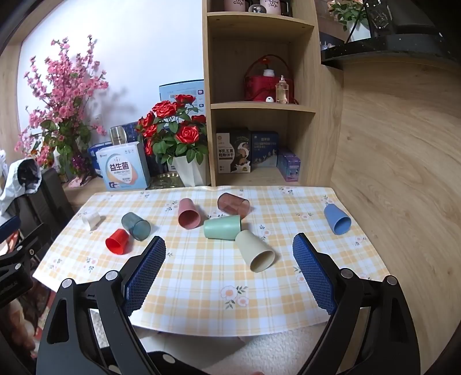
Input: how wide would u say the beige cup located at (256, 253) is
[centimeters] Digits only.
Output: 6.5
Input: how wide would u say the green cup located at (223, 228) is
[centimeters] Digits only.
Output: 6.2
Input: Of the beige cup located at (256, 253) and the white cup located at (92, 219), which lies nearer to the camera?
Output: beige cup
Input: Tell me the actual length of the green cup located at (223, 228). [centimeters] Digits only.
Output: 10.7
